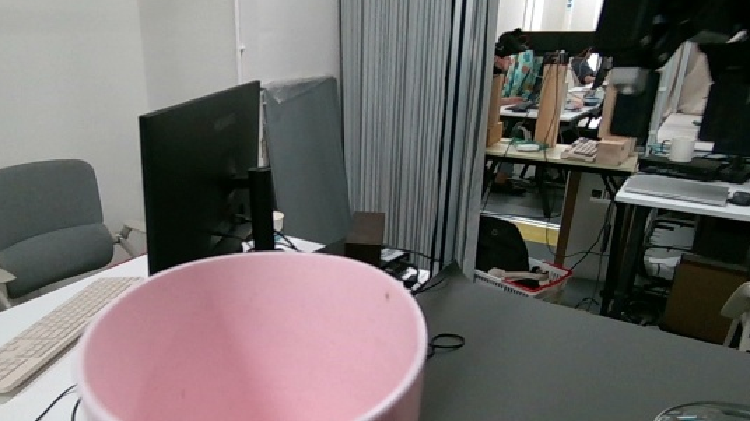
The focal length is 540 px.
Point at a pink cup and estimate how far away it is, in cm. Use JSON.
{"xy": [249, 381], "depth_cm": 14.8}
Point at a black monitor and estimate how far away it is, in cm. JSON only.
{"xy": [206, 189], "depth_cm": 90.3}
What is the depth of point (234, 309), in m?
0.14
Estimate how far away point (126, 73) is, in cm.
252.8
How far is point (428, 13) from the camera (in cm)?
225.8
